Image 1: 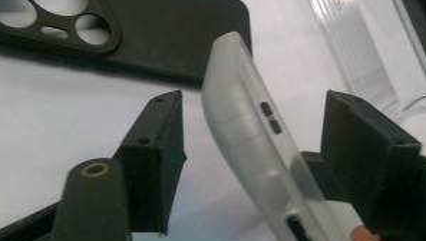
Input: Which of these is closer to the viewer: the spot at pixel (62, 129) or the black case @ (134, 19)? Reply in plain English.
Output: the spot at pixel (62, 129)
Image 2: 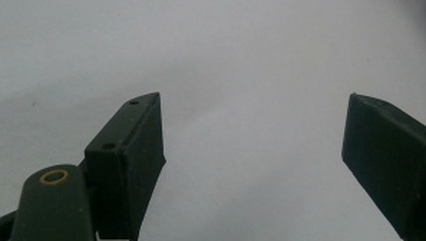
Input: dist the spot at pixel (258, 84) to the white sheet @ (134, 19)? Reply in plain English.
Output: Estimated: 3 inches.
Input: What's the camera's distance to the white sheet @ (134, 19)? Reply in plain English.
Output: 6 inches or so.
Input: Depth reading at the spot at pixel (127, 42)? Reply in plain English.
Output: It's roughly 6 inches from the lens.
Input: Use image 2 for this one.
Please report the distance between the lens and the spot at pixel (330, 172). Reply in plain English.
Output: It's 8 inches away.
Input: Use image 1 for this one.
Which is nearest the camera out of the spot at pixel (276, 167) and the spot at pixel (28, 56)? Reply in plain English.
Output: That's the spot at pixel (276, 167).
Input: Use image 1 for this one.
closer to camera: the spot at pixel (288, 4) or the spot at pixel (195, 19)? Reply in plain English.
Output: The closer one is the spot at pixel (195, 19).
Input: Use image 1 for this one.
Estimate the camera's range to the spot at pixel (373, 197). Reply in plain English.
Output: About 3 inches.
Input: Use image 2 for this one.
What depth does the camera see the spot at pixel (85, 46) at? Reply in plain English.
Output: About 6 inches from the camera.
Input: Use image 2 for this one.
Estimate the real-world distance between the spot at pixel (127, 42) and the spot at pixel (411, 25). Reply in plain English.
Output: My estimate is 11 inches.
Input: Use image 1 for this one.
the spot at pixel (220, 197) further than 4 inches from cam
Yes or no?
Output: Yes
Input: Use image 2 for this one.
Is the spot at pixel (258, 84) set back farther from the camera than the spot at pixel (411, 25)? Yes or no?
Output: No
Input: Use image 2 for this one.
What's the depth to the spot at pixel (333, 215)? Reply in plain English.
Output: That's 7 inches.
